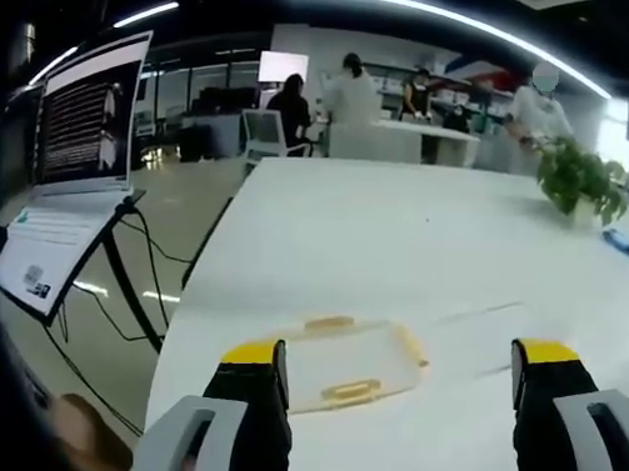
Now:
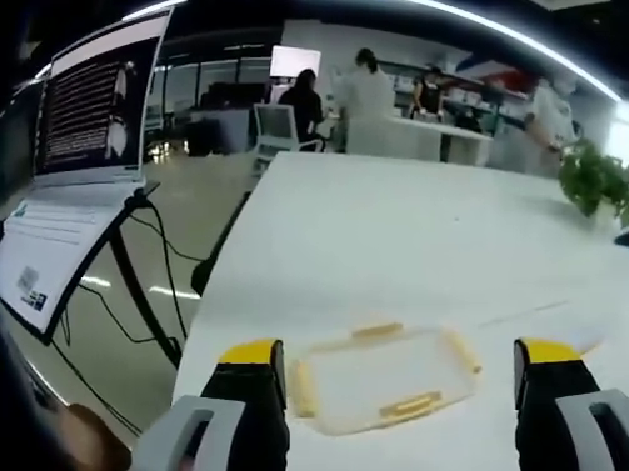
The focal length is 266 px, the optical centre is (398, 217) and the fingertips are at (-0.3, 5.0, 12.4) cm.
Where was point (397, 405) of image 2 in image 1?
[335, 388]
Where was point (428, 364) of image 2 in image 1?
[375, 355]
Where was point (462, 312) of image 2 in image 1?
[428, 307]
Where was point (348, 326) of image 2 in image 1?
[304, 319]
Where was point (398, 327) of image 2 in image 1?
[348, 321]
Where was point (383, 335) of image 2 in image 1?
[334, 328]
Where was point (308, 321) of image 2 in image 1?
[271, 315]
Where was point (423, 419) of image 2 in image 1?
[365, 405]
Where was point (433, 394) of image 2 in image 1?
[372, 381]
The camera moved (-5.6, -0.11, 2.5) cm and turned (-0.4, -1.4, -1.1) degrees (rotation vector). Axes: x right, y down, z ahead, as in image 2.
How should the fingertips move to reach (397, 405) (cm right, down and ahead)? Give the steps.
Same point in image 1: (335, 388)
Lens distortion: too large to triangulate
Depth ≈ 18.6 cm
Right of the camera ≈ -0.1 cm
Down from the camera ≈ 16.1 cm
From the fingertips = (right, down, depth) − fingertips = (-0.1, 16.1, 18.6) − (-0.3, 5.0, 12.4) = (0.2, 11.1, 6.2) cm
Would closing now pinch that exact spot? no
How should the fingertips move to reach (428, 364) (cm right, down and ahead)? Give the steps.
Same point in image 1: (375, 355)
Lens distortion: too large to triangulate
Depth ≈ 26.5 cm
Right of the camera ≈ 3.3 cm
Down from the camera ≈ 16.5 cm
From the fingertips = (right, down, depth) − fingertips = (3.3, 16.5, 26.5) − (-0.3, 5.0, 12.4) = (3.6, 11.5, 14.1) cm
Would closing now pinch that exact spot? no
